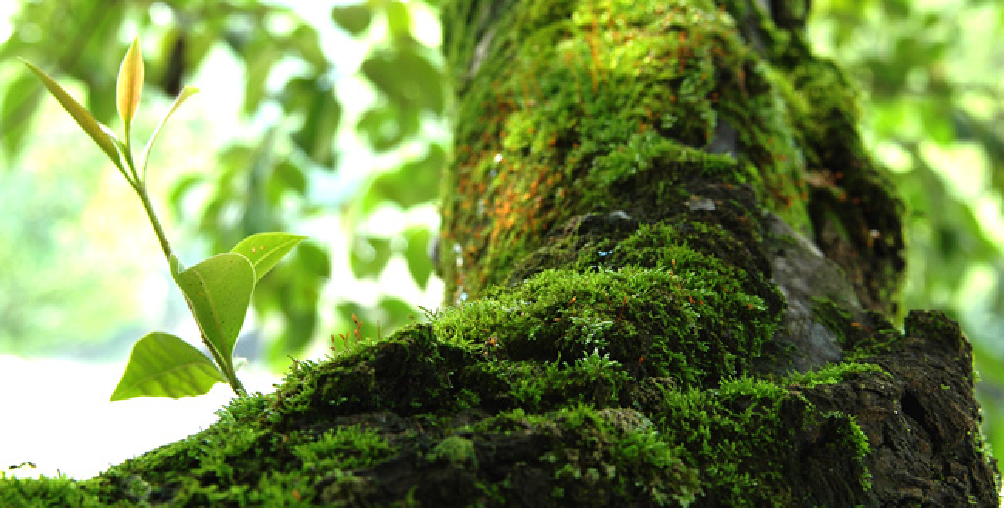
- Which one is closer to the lens, the small sprout or the point at [677, 164], in this image?
[A] the small sprout [B] the point at [677, 164]
- [A]
- How far does the small sprout located at [198, 281] sit from the thin stem located at [167, 254]?
[A] 40 millimetres [B] 77 millimetres
- [A]
- Quick one: the point at [413, 365] nearer the lens than the thin stem located at [167, 254]?
[A] Yes [B] No
- [A]
- Who is nearer to the camera, the point at [569, 343] or the point at [617, 224]?
[A] the point at [569, 343] [B] the point at [617, 224]
- [A]
- Judging from the image, how far is the point at [569, 343] from the point at [677, 164]?
[A] 145 millimetres [B] 286 millimetres
- [A]
- From the point at [413, 365], how far is the point at [617, 224]?
[A] 445 millimetres [B] 220 millimetres [C] 313 millimetres [D] 155 millimetres
- [D]
